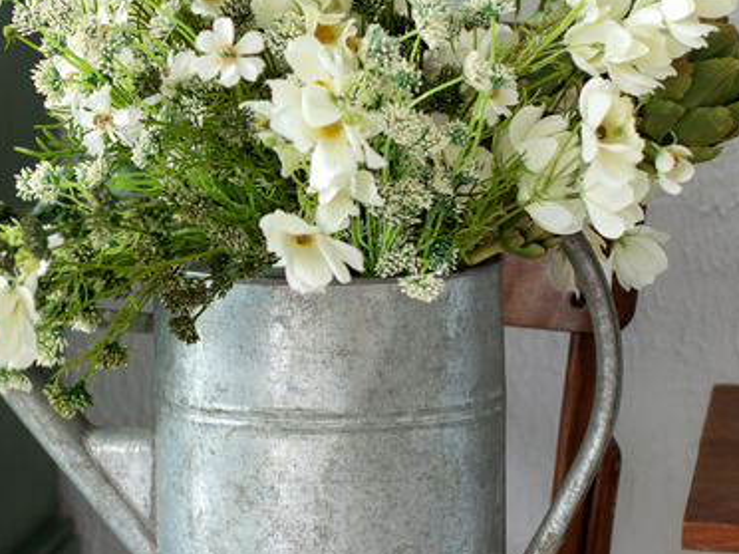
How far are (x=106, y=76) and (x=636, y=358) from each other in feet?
2.55

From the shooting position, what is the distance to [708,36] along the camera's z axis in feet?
2.28

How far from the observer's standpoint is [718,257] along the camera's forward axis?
4.16ft

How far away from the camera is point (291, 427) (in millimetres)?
666

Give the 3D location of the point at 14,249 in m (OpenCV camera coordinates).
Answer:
(-0.16, -0.01, 0.58)

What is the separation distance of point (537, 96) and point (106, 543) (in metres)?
0.88

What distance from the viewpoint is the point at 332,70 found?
0.56m

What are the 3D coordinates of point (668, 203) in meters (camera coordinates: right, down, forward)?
(0.29, -0.07, 1.27)

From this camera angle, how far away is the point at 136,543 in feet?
2.57

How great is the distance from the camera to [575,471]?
71 centimetres

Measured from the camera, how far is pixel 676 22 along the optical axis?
60cm

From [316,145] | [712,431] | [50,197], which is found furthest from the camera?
[712,431]

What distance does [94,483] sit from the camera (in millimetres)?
778

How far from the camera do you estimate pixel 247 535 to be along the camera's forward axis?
0.68 meters

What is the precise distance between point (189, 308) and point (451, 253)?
0.13 metres

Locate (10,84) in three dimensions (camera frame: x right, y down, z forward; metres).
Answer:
(-0.33, -0.18, 1.16)

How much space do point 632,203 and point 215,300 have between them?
22 cm

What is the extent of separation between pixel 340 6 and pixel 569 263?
207 millimetres

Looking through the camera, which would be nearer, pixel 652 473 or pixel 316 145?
pixel 316 145

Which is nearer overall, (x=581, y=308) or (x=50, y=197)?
(x=50, y=197)

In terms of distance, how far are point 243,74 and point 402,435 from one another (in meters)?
0.21

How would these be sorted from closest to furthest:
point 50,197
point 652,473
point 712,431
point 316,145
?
point 316,145, point 50,197, point 712,431, point 652,473
